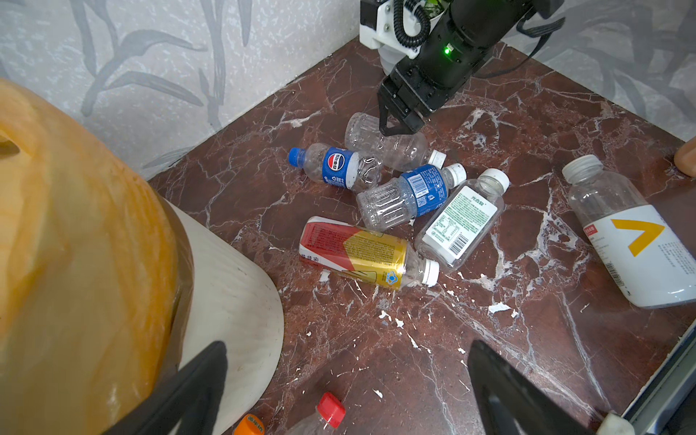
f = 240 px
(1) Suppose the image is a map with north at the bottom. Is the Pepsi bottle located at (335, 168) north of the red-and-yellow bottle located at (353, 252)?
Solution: no
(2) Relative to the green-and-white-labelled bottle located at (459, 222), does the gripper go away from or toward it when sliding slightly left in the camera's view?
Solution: away from
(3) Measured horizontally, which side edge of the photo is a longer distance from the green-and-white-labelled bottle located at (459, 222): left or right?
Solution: left
